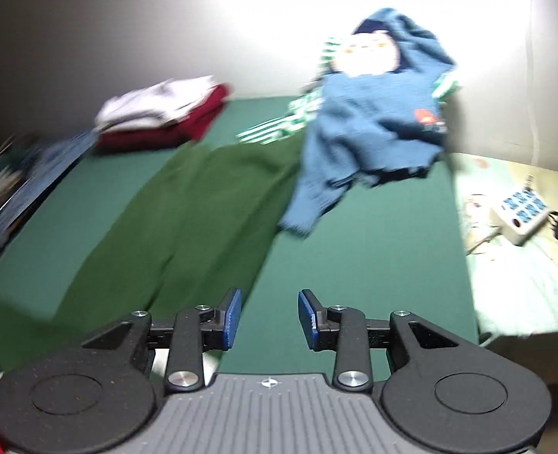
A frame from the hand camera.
range the surface at (151, 116) to the surface at (245, 43)	27 cm.
camera distance the surface at (125, 173) minus the surface at (393, 67)	7 cm.
the surface at (151, 116) z distance from camera	50 cm.
sensor-to-surface at (440, 31) distance	43 cm.
the surface at (179, 124) camera distance	50 cm.
measured depth of the surface at (118, 11)	51 cm.
measured distance the surface at (393, 67) to the surface at (125, 173)	53 cm.
the surface at (245, 43) depth estimate	56 cm.
